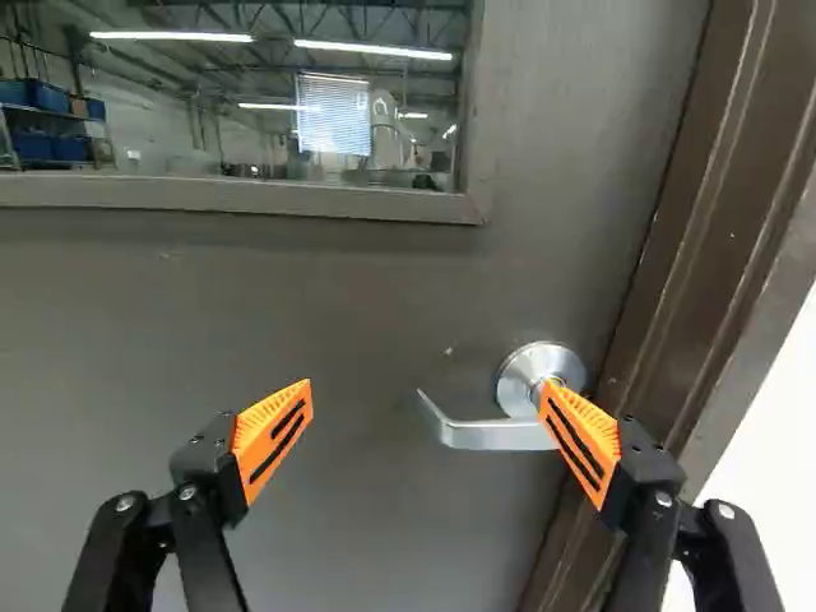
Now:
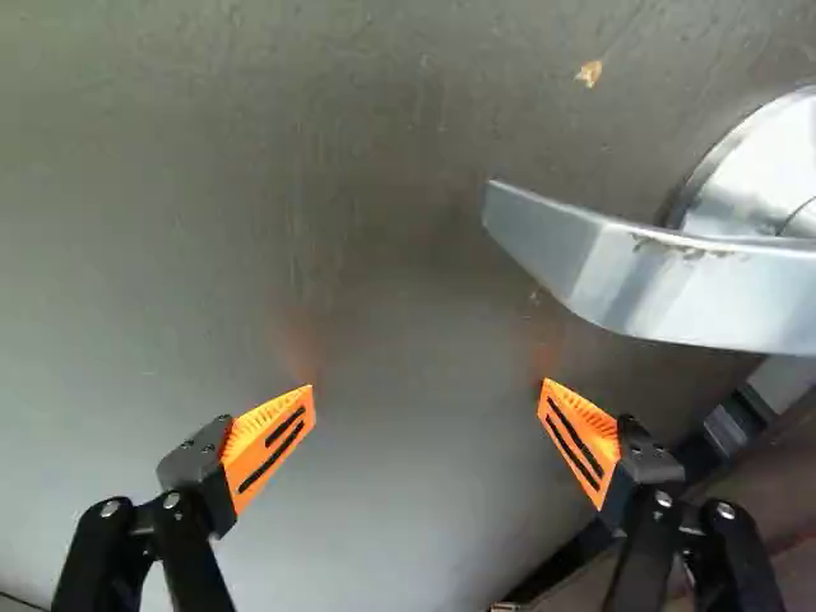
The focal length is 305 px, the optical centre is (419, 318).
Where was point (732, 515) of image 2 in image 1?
on the gripper
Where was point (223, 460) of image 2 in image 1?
moved
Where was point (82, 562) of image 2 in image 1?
on the gripper
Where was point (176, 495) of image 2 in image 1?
on the gripper
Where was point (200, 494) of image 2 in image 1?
on the gripper
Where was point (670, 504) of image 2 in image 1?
on the gripper
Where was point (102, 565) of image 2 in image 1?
on the gripper
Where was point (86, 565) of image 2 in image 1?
on the gripper
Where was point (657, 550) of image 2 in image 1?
on the gripper
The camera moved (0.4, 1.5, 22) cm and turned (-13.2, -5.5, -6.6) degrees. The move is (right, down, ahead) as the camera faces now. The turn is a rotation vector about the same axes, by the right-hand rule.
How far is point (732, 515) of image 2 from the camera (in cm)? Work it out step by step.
Same point in image 1: it moves with the camera, so can't triangulate
Estimated depth: about 9.6 cm
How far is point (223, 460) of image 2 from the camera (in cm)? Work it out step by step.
Same point in image 1: it moved, so can't triangulate
Estimated depth: about 11.3 cm
